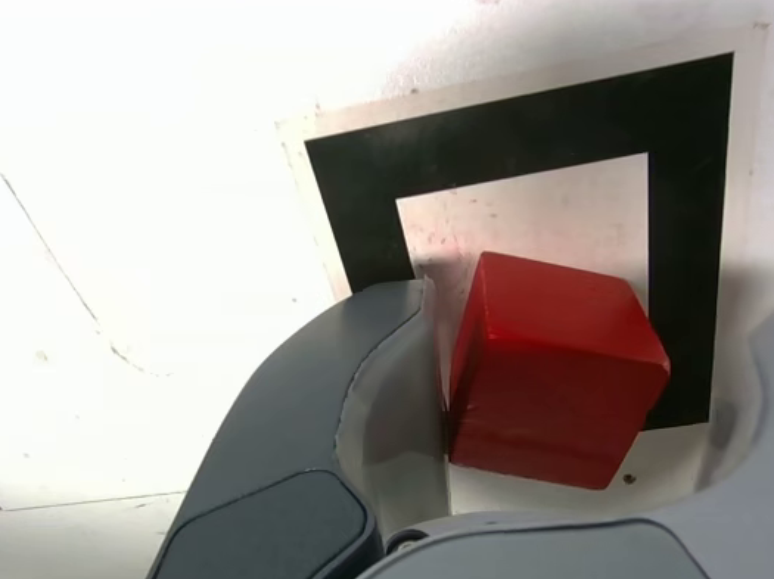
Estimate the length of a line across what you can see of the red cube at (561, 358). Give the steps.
Real size: about 5.4 cm
Endpoints: (537, 477), (580, 269)
Size in pixels = sqrt((580 - 537)^2 + (477 - 269)^2) = 212 px
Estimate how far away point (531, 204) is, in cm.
14.3
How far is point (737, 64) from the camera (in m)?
0.124
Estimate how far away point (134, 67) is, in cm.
13.0
